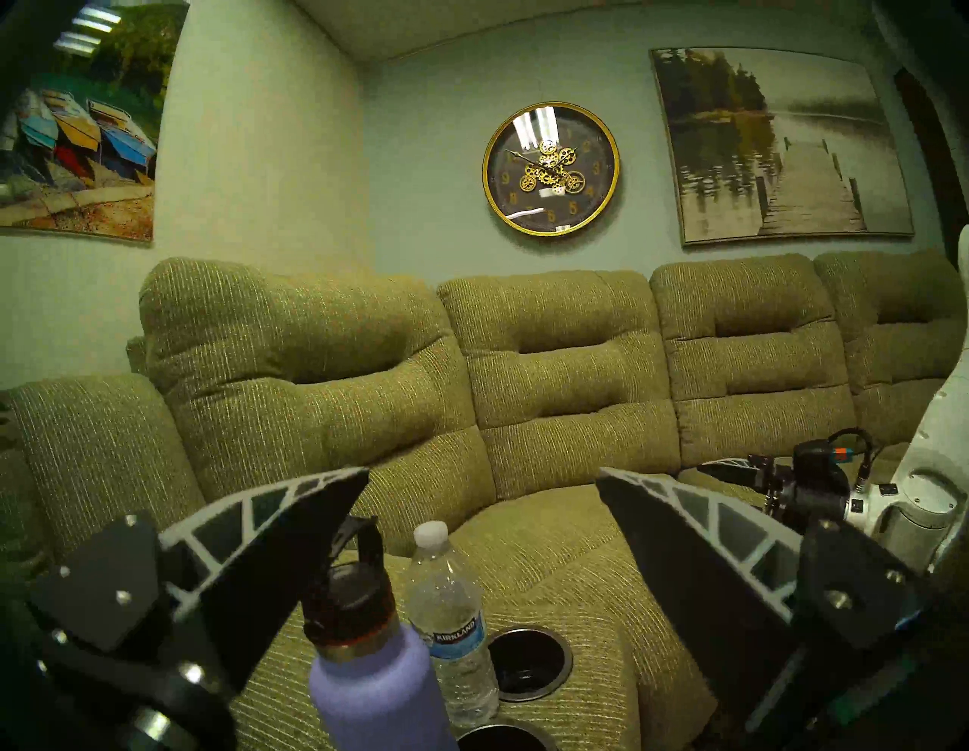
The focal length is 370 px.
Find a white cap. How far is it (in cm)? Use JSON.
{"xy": [432, 533], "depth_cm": 28.5}
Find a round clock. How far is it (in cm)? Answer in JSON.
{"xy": [550, 170], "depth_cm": 154.6}
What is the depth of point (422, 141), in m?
1.720
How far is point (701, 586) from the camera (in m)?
0.068
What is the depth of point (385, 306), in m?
0.896
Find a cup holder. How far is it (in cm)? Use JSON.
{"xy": [502, 734], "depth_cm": 27.6}
